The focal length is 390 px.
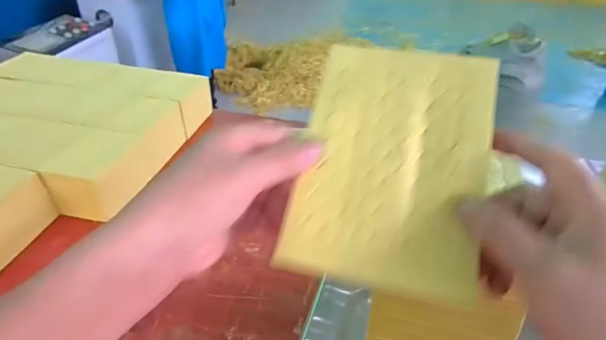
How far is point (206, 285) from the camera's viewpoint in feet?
2.117

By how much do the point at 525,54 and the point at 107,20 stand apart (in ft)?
7.641

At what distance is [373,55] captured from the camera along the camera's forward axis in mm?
277

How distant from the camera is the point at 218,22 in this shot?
2.389 metres

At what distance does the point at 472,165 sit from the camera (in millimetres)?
241

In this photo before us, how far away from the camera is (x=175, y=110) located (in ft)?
3.095

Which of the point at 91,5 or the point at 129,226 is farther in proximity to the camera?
the point at 91,5

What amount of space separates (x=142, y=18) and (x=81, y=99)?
5.167 feet

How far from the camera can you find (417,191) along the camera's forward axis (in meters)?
0.243

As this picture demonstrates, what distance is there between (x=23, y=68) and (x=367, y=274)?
1218 mm

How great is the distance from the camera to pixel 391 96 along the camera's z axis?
265 millimetres

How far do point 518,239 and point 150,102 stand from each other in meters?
0.911

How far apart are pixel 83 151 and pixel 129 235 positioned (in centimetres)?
70.7

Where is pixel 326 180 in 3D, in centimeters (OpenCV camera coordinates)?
(1.5, 0.7, 25.6)

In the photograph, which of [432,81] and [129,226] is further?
[432,81]

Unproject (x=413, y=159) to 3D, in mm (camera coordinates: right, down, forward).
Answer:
(70, -7, 251)

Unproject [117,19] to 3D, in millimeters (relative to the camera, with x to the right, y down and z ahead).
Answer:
(-1069, -872, 2273)

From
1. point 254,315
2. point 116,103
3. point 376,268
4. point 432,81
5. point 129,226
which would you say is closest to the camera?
point 129,226

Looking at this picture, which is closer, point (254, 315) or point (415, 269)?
point (415, 269)

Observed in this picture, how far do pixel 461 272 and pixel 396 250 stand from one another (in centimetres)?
3.7

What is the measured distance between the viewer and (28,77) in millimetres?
1041

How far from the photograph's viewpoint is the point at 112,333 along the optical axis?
0.749ft

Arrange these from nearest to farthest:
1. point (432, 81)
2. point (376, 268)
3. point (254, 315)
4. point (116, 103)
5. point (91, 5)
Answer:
point (376, 268)
point (432, 81)
point (254, 315)
point (116, 103)
point (91, 5)
